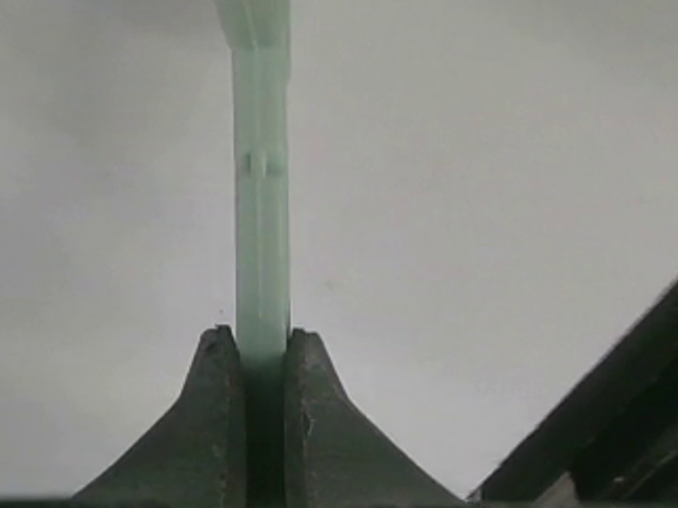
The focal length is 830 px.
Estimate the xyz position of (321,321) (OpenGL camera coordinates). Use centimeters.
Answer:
(-0.6, -2.2, -27.4)

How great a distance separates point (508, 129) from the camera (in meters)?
0.24

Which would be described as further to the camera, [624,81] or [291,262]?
[291,262]

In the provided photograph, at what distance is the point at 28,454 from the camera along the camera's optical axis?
0.31 meters

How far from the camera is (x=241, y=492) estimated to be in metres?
0.08

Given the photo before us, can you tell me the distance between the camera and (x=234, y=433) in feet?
0.32

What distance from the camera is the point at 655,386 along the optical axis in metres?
0.31

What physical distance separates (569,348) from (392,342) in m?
0.06

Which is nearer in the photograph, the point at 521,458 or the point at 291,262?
the point at 291,262

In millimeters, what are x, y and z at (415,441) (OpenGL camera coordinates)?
(28, -69, -306)

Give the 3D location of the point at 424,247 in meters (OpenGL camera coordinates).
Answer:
(0.026, 0.002, -0.260)

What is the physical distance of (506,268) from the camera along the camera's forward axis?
26.5cm

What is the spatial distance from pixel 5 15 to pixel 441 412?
0.19m

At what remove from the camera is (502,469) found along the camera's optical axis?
0.32 metres

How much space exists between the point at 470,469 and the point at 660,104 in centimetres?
15.2

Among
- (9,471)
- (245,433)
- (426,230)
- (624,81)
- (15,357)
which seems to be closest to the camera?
(245,433)

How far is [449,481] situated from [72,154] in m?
0.19

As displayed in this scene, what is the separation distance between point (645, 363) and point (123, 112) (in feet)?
0.66

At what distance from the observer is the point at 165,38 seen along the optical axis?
220 millimetres

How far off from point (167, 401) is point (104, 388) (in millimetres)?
23

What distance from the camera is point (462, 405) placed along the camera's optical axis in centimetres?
29.8

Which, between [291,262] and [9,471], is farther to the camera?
[9,471]

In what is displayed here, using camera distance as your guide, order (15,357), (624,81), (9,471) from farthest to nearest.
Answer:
(9,471)
(15,357)
(624,81)
